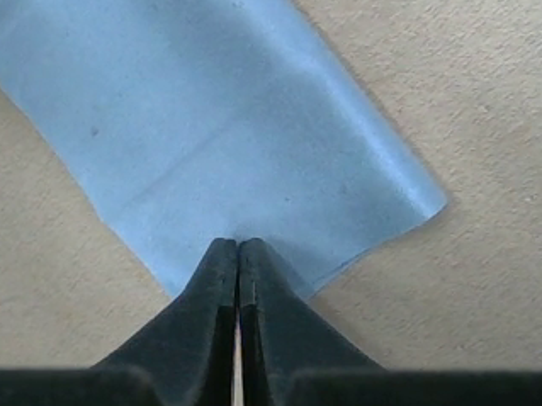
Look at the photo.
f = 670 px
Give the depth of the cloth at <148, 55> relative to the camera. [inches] 5.7 inches
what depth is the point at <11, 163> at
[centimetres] 16.3 centimetres
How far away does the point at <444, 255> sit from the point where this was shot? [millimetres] 143 millimetres
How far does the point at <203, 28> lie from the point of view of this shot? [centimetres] 14.0 centimetres
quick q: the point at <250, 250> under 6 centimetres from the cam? no
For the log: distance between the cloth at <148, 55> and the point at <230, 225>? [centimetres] 4.2 centimetres
